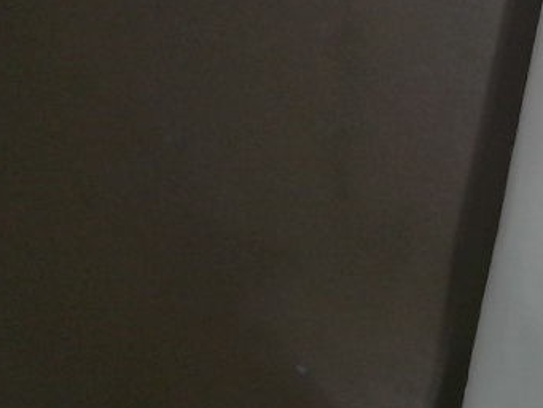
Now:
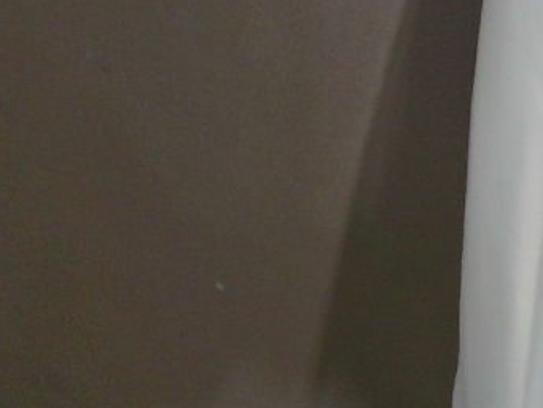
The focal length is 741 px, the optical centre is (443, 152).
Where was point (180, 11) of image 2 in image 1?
[254, 87]
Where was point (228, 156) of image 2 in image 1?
[304, 233]
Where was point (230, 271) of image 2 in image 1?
[307, 350]
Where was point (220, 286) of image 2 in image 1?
[298, 365]
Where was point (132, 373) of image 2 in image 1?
out of view
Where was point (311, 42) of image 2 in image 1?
[384, 112]
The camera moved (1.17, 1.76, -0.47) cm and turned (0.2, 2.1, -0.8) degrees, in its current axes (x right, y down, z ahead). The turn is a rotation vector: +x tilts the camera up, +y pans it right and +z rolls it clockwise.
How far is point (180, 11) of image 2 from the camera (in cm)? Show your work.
In image 1: (254, 87)
Lens distortion: small
Without the rotation = (254, 87) rotated by (-0.2, -2.1, 0.8) degrees = (226, 86)
Disparity in y = 86 - 11 = 75 px
Pixels from centre = 86 - 152 = -66 px
Depth = (focal length * move down - pixels from centre * move ahead) / disparity = (741 * 1.76 - (-66) * (-0.47)) / 75 = (1304.16 - 31.02) / 75 = 1273.14 / 75 = 17.0 cm
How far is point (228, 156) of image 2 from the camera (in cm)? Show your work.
In image 1: (304, 233)
Lens distortion: small
Without the rotation = (304, 233) rotated by (-0.2, -2.1, 0.8) degrees = (274, 234)
Disparity in y = 234 - 156 = 78 px
Pixels from centre = 234 - 152 = 82 px
Depth = (focal length * move down - pixels from centre * move ahead) / disparity = (741 * 1.76 - 82 * (-0.47)) / 78 = (1304.16 - (-38.54)) / 78 = 1342.7 / 78 = 17.2 cm
